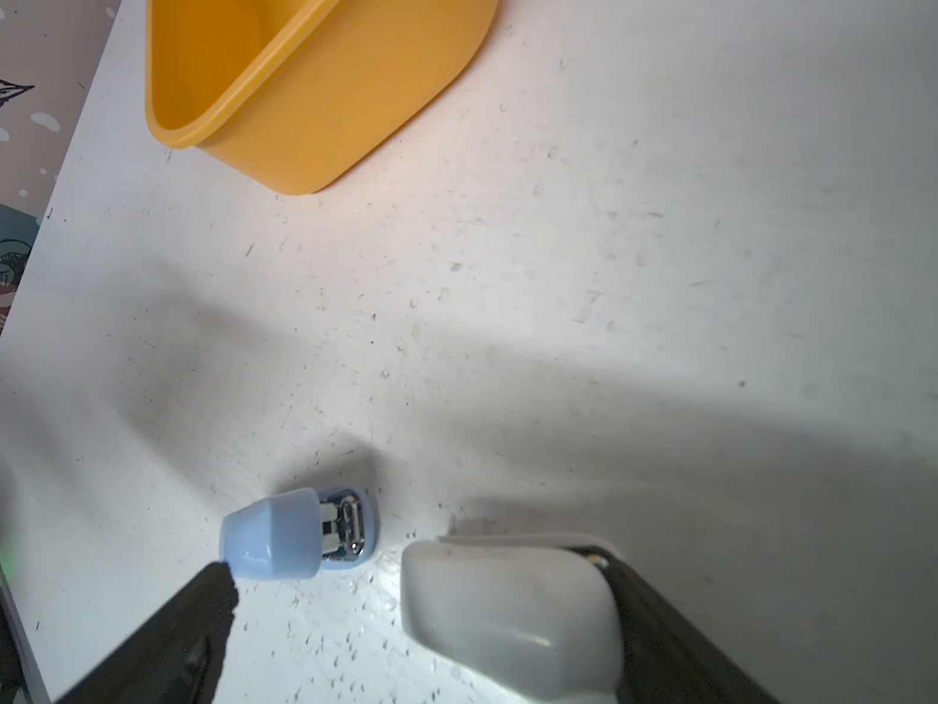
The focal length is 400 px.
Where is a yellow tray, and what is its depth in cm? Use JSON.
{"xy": [284, 85], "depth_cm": 14.2}
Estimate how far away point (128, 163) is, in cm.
36.1
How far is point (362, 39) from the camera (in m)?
0.137
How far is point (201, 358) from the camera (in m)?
0.233
